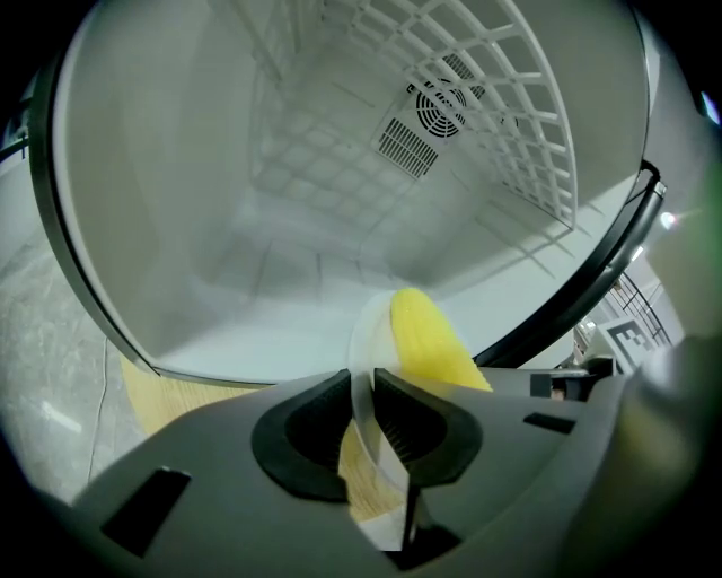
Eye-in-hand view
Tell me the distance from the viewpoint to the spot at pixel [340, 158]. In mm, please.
185 millimeters
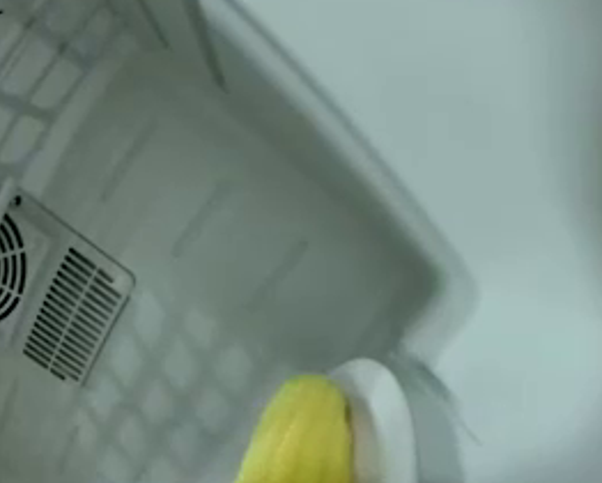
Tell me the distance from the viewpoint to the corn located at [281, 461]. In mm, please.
118 millimeters
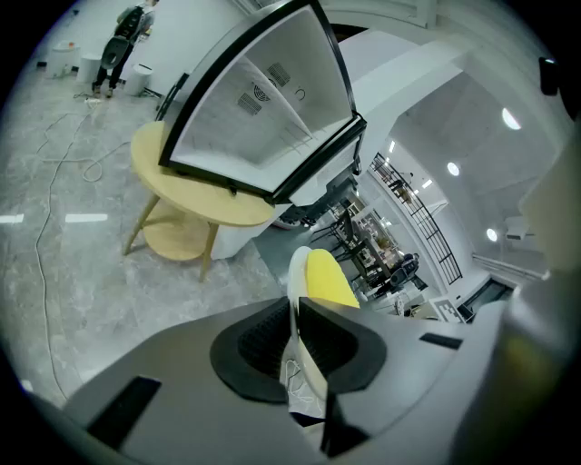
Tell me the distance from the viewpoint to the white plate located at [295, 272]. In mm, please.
129 millimeters
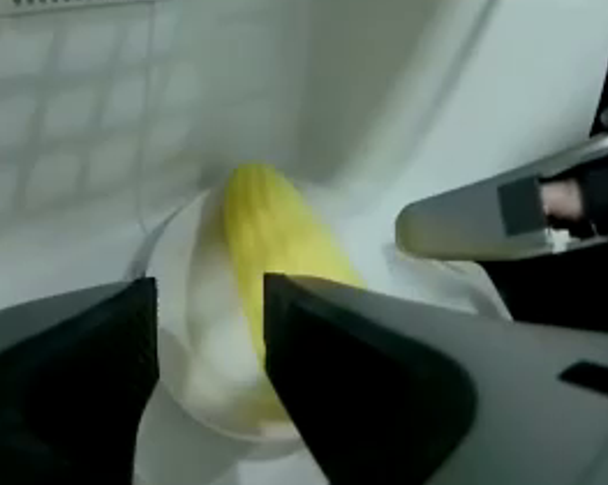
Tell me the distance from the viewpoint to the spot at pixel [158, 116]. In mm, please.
183 millimeters
